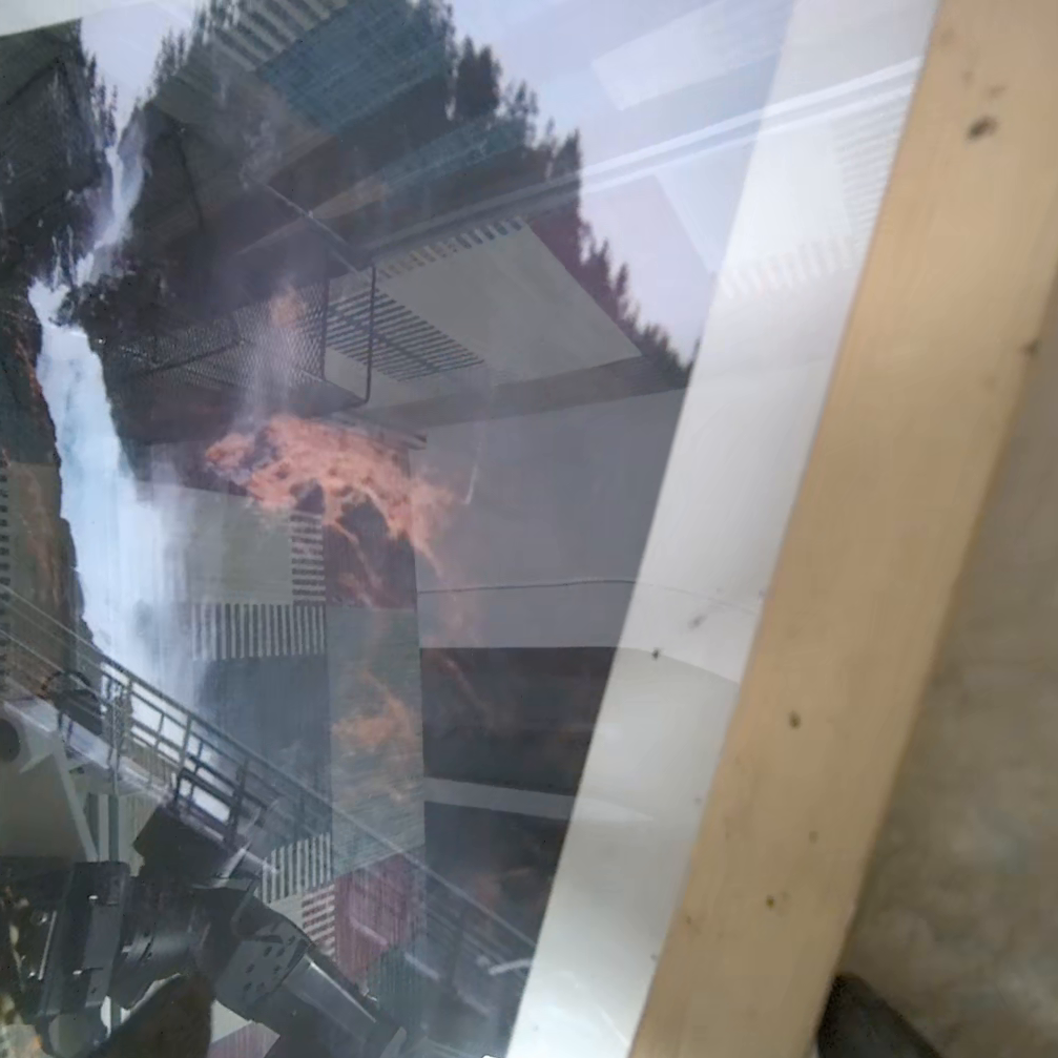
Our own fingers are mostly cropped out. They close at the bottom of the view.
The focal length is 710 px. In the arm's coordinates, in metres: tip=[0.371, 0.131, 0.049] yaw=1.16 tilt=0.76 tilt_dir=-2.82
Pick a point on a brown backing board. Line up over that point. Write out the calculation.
Brown backing board: pixel (1017, 94)
Going straight down, the gripper lands at: (594, 957)
Offset right in the image ≈ 0.061 m
Offset up in the image ≈ 0.107 m
Image right, in the arm's axes = (cos(yaw), sin(yaw)) = (cos(1.16), sin(1.16)) = (0.399, 0.917)
Image up, in the arm's axes = (-sin(yaw), cos(yaw)) = (-0.917, 0.399)
Move = offset right · image right + offset up · image up = 0.061 · (0.399, 0.917) + 0.107 · (-0.917, 0.399) = (-0.074, 0.099) m
New position = tip + move = (0.371, 0.131) + (-0.074, 0.099) = (0.297, 0.230) m
Distance to move = √((-0.074)² + 0.099²) = 0.124 m
Lined up before moving (within 0.02 m)? 0.124 ≥ 0.02, so no
